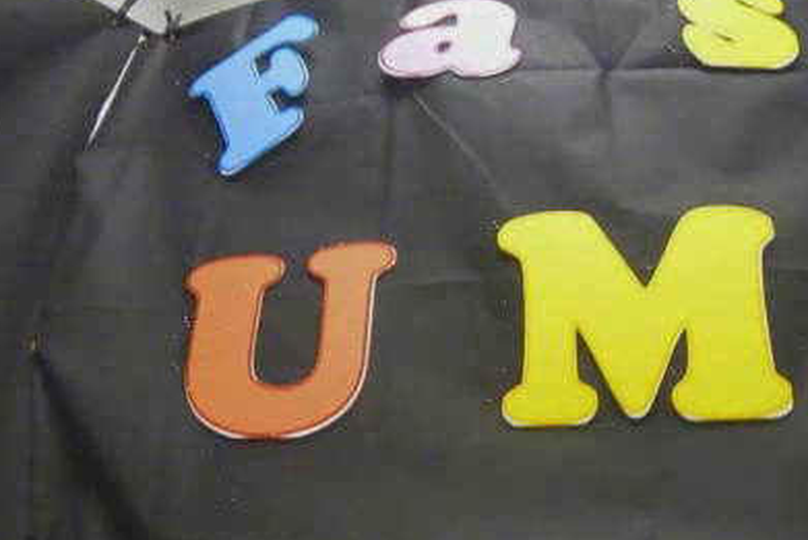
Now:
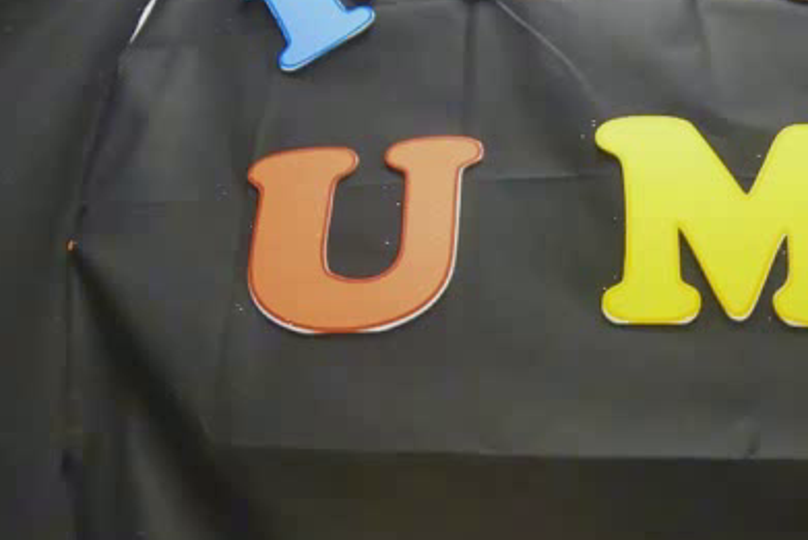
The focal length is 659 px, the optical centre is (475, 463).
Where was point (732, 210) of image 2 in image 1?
[630, 306]
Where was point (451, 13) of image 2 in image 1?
[373, 111]
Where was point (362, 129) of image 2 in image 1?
[289, 234]
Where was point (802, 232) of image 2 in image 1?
[702, 323]
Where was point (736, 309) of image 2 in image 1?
[634, 406]
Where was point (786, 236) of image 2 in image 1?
[685, 329]
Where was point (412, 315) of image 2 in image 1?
[328, 421]
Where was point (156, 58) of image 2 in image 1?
[111, 159]
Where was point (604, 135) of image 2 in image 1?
[506, 236]
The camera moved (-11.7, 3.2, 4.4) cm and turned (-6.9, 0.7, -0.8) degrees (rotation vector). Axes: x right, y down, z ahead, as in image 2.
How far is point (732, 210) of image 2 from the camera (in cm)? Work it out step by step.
Same point in image 1: (630, 306)
Lens distortion: too large to triangulate
Depth by eye ≈ 66.5 cm
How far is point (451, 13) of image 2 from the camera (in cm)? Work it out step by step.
Same point in image 1: (373, 111)
Lens distortion: too large to triangulate
Depth by eye ≈ 73.6 cm
